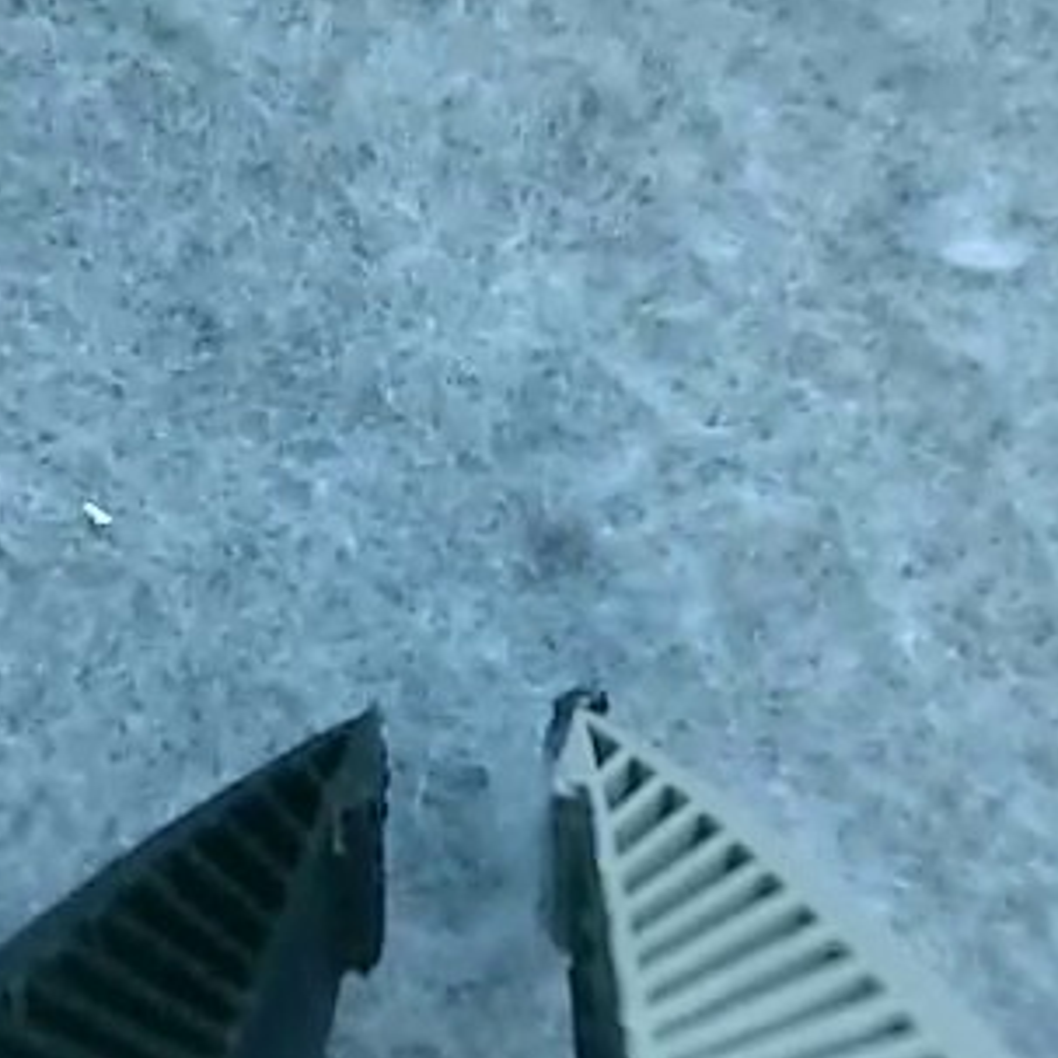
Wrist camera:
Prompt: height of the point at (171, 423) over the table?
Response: Roughly 0.0 in.

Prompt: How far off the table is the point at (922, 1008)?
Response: Roughly 1.6 in.

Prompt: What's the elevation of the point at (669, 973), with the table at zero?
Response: Roughly 1.4 in.

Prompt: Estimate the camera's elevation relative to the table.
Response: Roughly 5.3 in.

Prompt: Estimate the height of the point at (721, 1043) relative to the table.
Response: Roughly 1.7 in.

